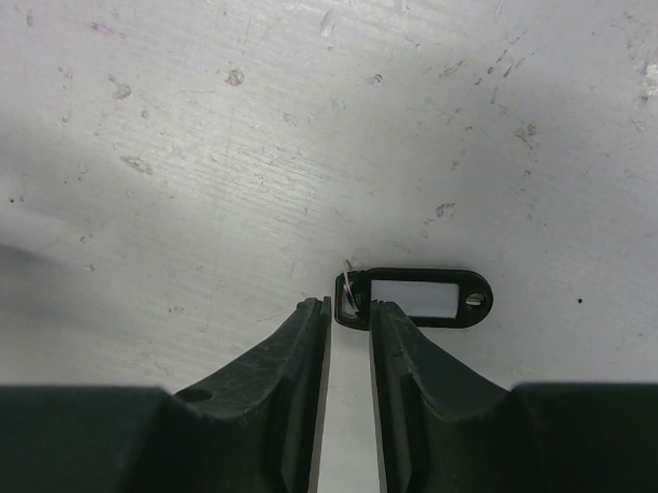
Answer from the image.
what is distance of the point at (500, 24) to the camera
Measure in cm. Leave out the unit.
13.0

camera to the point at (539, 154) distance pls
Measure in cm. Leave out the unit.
14.1

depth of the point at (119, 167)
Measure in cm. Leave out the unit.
16.0

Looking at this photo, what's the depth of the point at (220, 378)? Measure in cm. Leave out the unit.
8.4

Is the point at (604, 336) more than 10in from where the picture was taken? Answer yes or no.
No.

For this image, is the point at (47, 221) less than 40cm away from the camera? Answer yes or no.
Yes.

